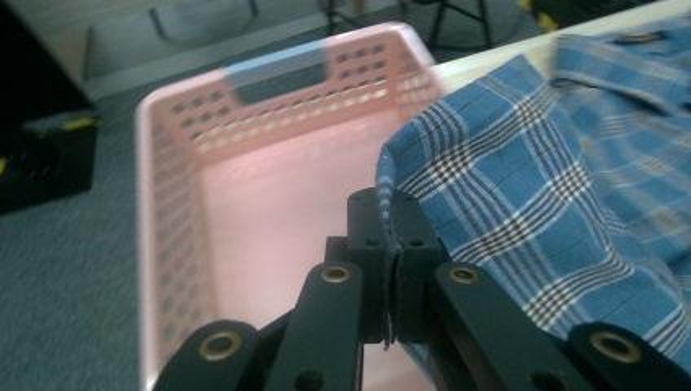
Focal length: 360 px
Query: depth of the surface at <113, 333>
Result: approximately 0.978 metres
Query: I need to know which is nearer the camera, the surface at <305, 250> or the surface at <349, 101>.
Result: the surface at <305, 250>
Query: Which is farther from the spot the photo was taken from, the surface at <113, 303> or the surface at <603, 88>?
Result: the surface at <113, 303>
